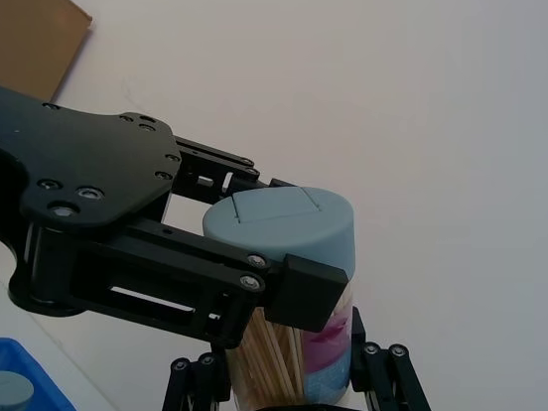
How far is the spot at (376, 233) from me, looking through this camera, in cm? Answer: 43.0
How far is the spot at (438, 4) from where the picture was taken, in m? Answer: 0.437
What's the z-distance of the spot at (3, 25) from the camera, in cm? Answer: 63.0
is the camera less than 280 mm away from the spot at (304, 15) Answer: no
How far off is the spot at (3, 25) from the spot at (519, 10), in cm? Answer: 73.5
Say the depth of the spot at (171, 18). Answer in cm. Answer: 63.8
